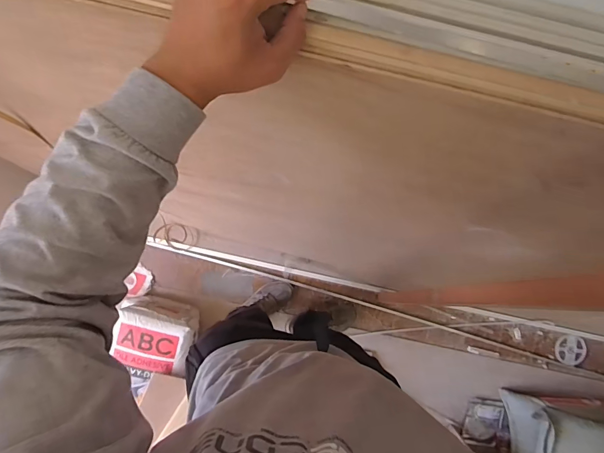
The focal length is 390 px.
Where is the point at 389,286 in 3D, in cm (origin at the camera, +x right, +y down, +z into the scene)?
(33.5, 22.9, 145.6)

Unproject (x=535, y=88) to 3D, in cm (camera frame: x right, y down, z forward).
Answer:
(21.0, -12.4, 34.1)

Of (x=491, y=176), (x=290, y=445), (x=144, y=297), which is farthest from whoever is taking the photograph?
(x=144, y=297)

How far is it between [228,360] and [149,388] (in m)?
0.798

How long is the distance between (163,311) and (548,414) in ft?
4.591

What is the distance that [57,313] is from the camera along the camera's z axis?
286 mm

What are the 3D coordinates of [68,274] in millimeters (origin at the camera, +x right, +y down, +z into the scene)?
(-174, 36, 297)

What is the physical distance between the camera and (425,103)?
378 mm

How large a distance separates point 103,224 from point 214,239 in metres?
1.213

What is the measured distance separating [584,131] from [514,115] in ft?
0.232

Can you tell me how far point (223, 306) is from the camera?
1.526 m

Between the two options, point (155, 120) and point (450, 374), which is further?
point (450, 374)

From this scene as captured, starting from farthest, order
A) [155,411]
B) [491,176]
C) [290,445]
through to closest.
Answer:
[155,411] → [491,176] → [290,445]

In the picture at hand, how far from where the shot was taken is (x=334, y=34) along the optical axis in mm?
348

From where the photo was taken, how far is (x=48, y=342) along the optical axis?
0.272 metres

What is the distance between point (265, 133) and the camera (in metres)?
0.516

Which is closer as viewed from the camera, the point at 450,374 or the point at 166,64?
the point at 166,64

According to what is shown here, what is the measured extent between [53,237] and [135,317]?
3.653 feet

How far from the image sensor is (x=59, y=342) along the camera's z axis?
0.904 ft

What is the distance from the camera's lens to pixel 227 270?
1519mm

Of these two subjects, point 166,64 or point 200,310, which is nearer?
point 166,64

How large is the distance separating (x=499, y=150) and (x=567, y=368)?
1.491 m

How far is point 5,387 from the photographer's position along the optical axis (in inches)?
9.81
